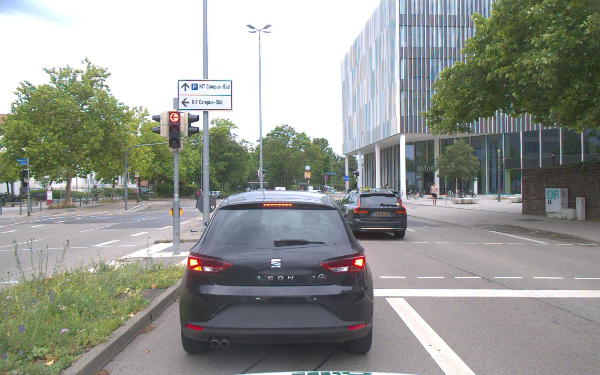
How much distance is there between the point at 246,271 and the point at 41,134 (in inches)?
1666

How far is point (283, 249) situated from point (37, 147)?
41.9 m

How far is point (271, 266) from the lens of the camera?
3.99 meters

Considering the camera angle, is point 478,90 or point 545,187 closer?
point 478,90

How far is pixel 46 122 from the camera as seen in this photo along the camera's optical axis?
41.9 metres

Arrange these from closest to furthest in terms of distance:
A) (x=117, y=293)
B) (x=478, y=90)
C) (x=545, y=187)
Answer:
1. (x=117, y=293)
2. (x=478, y=90)
3. (x=545, y=187)

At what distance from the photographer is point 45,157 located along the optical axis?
3968 cm

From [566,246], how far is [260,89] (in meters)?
31.7

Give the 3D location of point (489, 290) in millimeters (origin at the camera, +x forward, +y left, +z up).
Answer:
(7533, -2756, -1512)

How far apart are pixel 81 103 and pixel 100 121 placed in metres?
3.42

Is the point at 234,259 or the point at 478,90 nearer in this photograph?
the point at 234,259

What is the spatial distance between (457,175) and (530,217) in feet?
87.3

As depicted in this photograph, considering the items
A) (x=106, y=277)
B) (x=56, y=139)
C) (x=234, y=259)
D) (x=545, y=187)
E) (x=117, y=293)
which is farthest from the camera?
(x=56, y=139)

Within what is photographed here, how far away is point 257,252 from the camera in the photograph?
4131 millimetres

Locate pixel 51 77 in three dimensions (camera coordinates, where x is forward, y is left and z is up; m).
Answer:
(43.63, 21.95, 8.83)

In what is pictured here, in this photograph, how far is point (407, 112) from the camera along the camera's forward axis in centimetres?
6627

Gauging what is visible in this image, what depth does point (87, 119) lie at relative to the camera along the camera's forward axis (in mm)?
43412

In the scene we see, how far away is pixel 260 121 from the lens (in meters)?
42.4

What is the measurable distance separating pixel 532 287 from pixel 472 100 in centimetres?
1422

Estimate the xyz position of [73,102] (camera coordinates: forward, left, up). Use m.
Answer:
(42.63, 19.51, 6.59)

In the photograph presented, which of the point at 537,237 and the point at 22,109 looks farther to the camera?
the point at 22,109

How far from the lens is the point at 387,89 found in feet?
234

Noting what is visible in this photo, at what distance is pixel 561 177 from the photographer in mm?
23703
